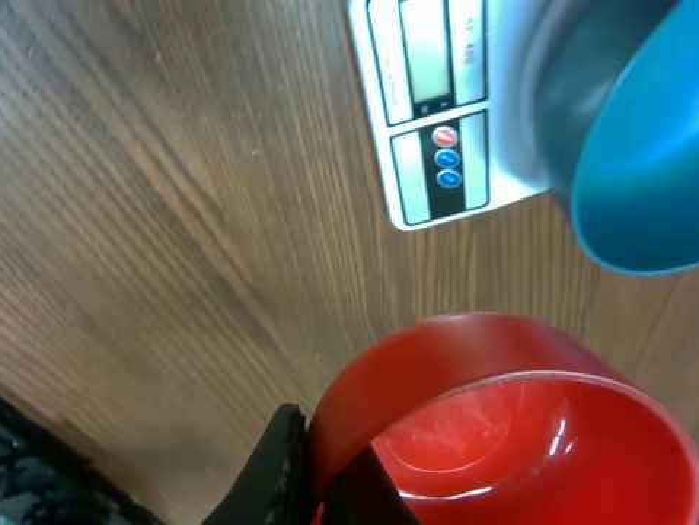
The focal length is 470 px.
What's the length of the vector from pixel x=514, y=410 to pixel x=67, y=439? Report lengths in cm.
40.8 centimeters

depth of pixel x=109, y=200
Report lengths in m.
0.257 meters

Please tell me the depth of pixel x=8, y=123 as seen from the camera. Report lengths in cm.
21.8 centimeters

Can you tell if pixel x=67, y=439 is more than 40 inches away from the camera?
no

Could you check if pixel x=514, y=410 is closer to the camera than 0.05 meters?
no

